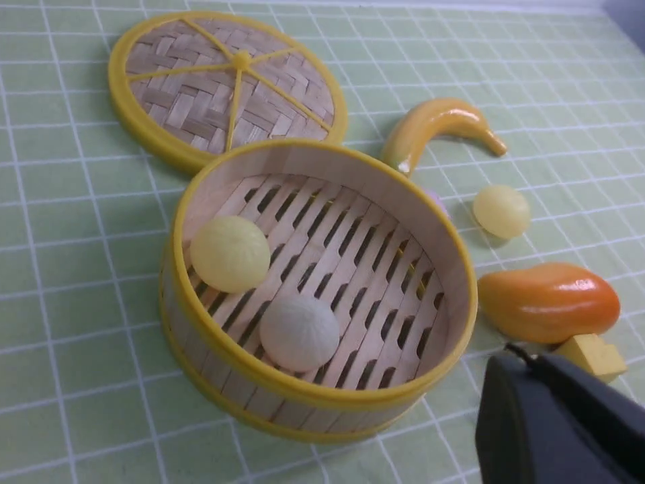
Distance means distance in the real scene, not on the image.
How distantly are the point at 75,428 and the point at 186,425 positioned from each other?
0.212ft

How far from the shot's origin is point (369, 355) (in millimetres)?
417

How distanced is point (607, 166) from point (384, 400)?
1.760 feet

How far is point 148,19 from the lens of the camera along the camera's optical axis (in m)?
0.589

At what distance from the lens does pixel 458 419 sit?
1.458 ft

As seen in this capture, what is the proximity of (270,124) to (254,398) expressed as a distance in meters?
0.267

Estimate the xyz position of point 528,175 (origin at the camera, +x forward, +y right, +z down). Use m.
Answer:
(0.690, 0.227, -0.073)

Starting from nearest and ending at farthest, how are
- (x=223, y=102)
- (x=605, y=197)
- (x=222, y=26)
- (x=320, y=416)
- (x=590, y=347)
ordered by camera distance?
(x=320, y=416), (x=590, y=347), (x=223, y=102), (x=222, y=26), (x=605, y=197)

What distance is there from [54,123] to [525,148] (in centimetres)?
51.1

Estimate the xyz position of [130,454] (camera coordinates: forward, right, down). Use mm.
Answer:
(348, -112, 124)

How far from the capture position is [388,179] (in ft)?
1.692

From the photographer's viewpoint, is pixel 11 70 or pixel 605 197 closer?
pixel 11 70

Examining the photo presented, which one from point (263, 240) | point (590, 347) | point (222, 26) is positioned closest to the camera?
point (263, 240)

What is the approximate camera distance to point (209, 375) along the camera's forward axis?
1.214 feet

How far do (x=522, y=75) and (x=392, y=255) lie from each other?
465 mm

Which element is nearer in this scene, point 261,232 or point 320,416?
point 320,416

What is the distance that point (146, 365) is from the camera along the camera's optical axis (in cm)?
38.6

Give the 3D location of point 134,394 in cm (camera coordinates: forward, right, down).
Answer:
(37.2, -11.7, 9.5)

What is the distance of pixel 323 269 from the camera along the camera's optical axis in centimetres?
45.7

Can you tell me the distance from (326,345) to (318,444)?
69 millimetres

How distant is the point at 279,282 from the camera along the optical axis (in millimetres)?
433

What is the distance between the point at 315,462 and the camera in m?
0.385

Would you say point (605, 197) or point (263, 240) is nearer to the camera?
point (263, 240)
